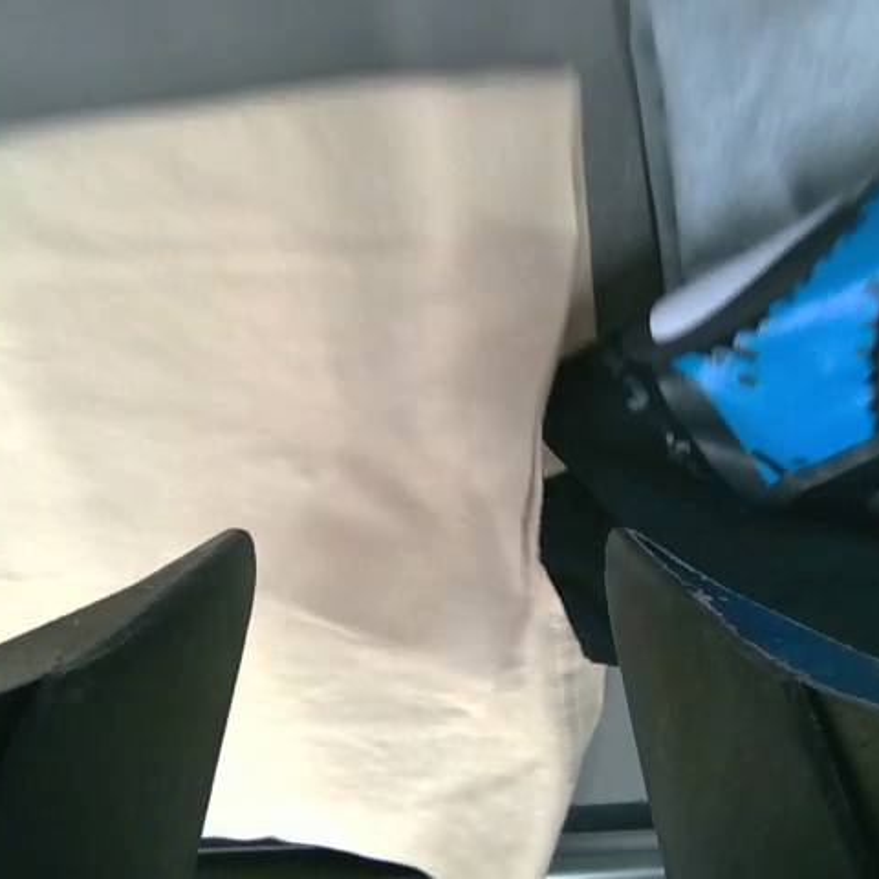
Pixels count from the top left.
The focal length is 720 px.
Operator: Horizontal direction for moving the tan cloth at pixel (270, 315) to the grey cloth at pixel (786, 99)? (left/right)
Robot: Right.
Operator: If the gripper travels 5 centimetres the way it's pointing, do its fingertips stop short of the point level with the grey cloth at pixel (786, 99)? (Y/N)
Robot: Y.
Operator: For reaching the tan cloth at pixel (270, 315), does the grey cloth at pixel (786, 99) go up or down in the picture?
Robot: Down.
